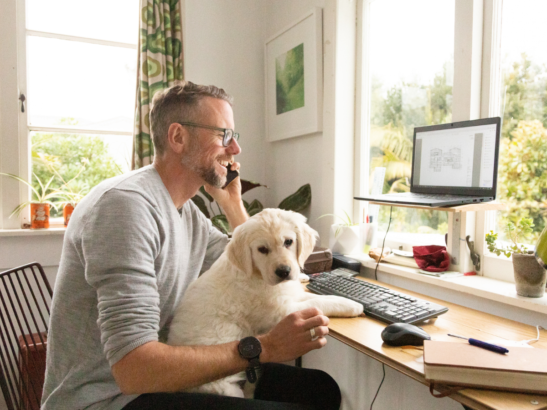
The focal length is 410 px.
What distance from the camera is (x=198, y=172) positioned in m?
1.37

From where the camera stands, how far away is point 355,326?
1.31m

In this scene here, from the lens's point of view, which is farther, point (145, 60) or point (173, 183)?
point (145, 60)

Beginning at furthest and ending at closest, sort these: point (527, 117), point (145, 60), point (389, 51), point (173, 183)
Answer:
point (145, 60)
point (389, 51)
point (527, 117)
point (173, 183)

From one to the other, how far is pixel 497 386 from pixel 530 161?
1070 mm

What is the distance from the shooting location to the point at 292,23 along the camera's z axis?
276 centimetres

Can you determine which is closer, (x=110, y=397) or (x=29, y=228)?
(x=110, y=397)

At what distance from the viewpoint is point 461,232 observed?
5.84ft

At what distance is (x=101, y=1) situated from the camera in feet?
9.58

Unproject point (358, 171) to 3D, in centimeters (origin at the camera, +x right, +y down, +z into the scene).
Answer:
(52, -20, 248)

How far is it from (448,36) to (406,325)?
147 centimetres

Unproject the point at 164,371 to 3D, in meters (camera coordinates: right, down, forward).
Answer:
(-0.27, 0.41, 1.02)

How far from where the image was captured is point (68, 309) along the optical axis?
1144 millimetres

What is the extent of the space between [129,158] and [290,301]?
199 centimetres

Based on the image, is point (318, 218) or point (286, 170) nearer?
point (318, 218)

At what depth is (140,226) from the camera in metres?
1.07

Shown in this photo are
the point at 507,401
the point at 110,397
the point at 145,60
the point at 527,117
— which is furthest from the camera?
the point at 145,60

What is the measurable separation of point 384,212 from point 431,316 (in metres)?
1.12

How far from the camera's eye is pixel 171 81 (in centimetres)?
282

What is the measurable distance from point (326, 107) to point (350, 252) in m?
0.88

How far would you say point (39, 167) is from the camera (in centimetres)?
275

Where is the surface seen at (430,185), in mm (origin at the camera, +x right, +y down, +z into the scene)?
(687, -84, 1794)

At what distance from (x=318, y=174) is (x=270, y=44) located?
115cm
